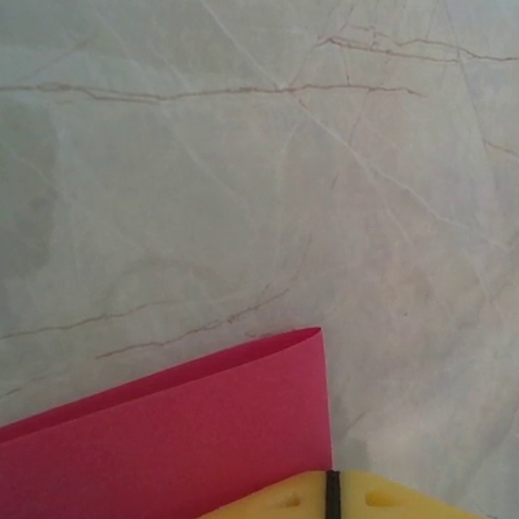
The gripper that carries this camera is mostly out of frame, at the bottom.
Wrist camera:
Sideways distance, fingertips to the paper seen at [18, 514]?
Left 38mm
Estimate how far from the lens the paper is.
64mm
